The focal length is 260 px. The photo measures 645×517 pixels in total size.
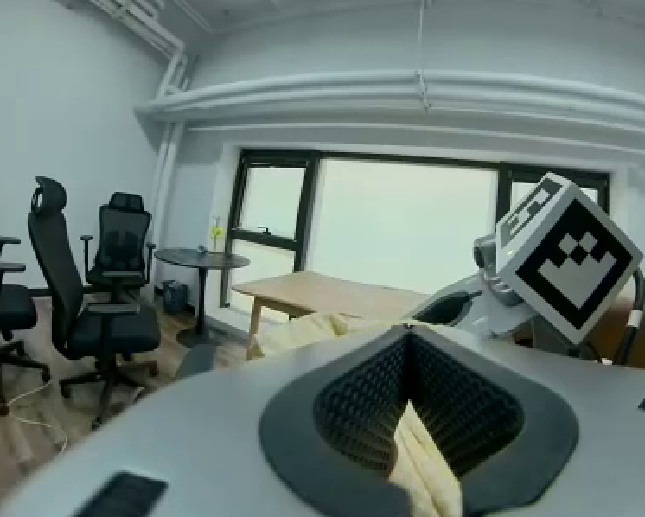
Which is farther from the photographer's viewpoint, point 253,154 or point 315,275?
point 253,154

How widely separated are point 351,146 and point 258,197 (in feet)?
4.14

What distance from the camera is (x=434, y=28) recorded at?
1513 millimetres

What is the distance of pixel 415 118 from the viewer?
1732 mm

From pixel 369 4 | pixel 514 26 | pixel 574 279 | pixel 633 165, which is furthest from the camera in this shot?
pixel 369 4

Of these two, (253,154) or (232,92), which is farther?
(253,154)

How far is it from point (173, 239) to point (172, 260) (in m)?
1.14

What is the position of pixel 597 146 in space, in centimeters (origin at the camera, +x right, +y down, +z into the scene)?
(198.7, -75.9, 110.0)

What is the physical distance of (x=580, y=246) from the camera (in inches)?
3.73

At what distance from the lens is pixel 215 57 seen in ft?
8.73

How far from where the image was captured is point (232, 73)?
2.50 meters

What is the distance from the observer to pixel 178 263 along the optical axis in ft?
6.74

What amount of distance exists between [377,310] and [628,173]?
7.037 feet

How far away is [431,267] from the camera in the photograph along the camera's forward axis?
2.10 m

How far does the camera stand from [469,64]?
142.6cm

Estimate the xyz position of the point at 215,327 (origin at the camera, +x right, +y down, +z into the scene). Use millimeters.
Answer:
(-1110, 720, 2797)

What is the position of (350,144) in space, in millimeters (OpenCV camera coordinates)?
(200, -956, 2068)

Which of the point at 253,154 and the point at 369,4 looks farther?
the point at 253,154

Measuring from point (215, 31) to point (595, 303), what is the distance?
157.06 inches

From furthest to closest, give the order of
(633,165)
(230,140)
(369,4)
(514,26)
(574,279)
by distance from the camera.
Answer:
(230,140)
(369,4)
(514,26)
(633,165)
(574,279)

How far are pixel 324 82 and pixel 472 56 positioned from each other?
1.23 meters

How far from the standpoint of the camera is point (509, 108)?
3.922ft

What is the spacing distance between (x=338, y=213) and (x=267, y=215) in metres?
0.82
